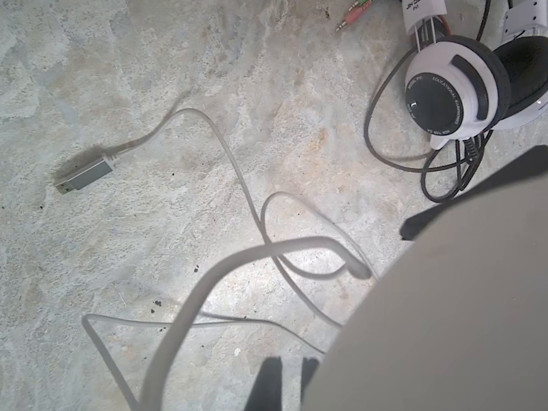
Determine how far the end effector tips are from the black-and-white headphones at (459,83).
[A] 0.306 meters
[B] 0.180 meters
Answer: A
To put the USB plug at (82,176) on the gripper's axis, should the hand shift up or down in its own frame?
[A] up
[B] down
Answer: B
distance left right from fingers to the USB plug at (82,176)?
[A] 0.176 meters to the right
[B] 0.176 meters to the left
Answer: B
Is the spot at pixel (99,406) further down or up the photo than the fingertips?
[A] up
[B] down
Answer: B
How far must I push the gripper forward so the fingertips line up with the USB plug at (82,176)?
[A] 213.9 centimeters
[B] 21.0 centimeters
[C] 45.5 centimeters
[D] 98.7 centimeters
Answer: B
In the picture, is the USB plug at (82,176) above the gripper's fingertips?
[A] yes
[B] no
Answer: A
